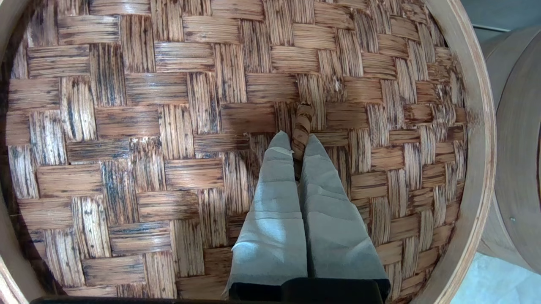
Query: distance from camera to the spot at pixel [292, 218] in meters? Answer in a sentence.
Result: The image puts the spot at pixel [292, 218] at a depth of 0.088 m.
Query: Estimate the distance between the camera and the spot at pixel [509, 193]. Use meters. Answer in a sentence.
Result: The spot at pixel [509, 193] appears at a camera distance of 0.221 m.
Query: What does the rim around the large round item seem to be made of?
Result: The rim seems to be made of pale wood or bamboo.
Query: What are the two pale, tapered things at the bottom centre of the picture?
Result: They are the gripper's two fingers, which look wrapped in a pale covering.
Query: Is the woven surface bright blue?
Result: No, it's brown and tan.
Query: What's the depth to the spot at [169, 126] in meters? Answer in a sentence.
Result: The spot at [169, 126] has a depth from the camera of 0.127 m.
